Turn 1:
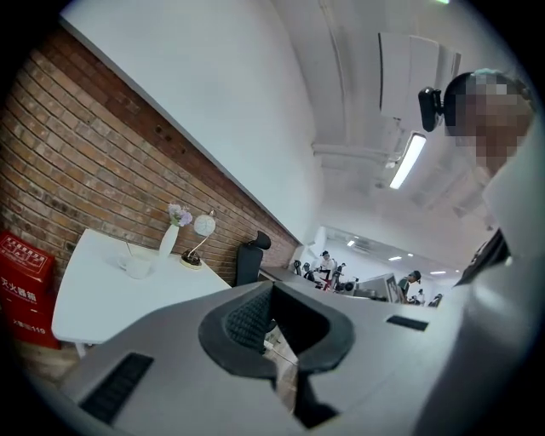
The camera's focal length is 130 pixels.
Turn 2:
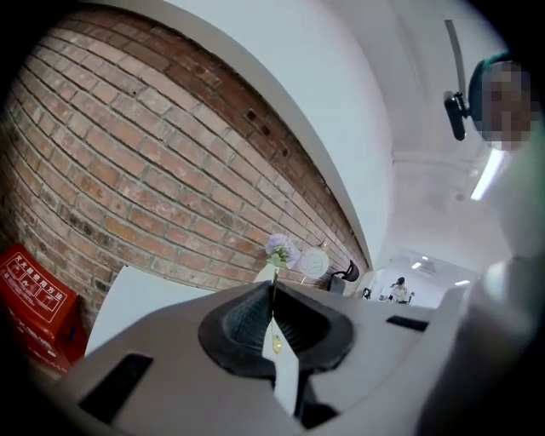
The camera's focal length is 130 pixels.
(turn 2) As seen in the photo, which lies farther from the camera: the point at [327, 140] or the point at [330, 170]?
the point at [330, 170]
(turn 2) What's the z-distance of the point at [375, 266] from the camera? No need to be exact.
7 ft
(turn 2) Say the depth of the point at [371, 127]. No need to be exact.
2 ft
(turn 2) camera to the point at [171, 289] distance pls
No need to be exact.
1 ft
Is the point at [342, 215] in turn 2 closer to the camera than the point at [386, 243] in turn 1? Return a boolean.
true
